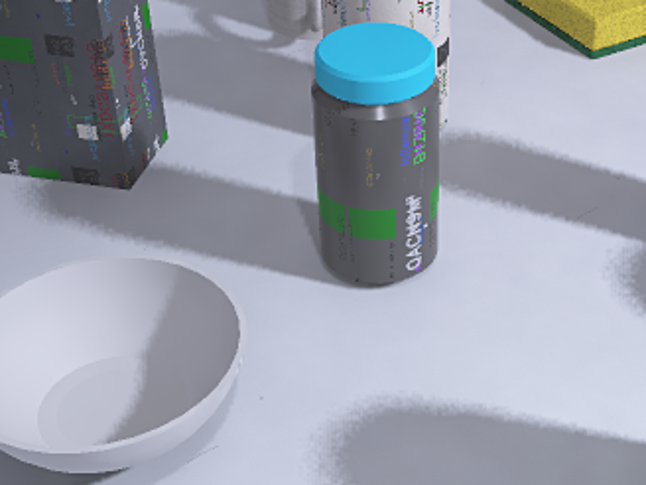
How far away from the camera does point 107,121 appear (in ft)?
2.114

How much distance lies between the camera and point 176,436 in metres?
0.473

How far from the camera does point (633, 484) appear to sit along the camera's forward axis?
1.579ft

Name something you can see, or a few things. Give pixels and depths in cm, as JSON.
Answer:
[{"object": "jar", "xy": [377, 152], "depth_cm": 53.8}]

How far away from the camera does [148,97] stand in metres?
0.677

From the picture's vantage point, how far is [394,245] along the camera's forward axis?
0.571 m

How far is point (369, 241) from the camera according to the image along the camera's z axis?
1.868 ft

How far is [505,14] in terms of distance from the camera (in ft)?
2.712

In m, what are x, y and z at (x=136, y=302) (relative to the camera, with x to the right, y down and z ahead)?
(-0.086, 0.028, 0.557)

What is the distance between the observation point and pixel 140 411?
0.526m
